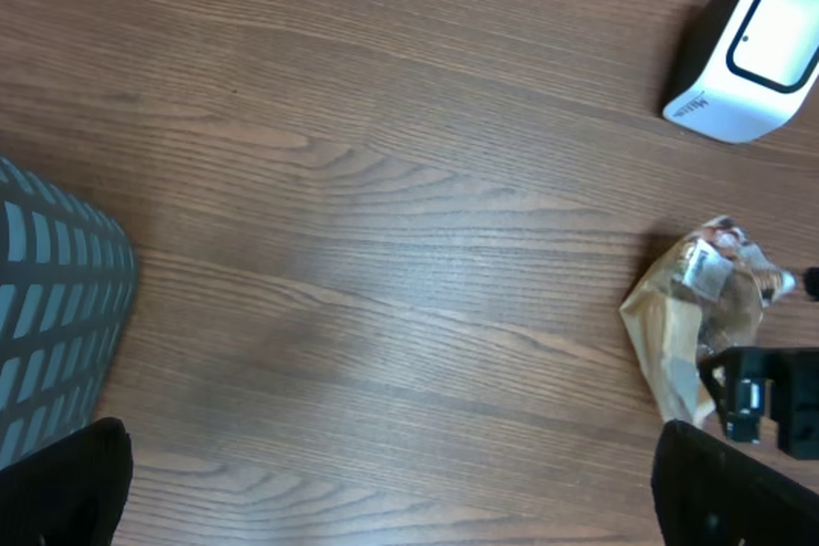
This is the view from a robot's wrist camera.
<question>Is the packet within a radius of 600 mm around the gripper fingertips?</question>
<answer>yes</answer>
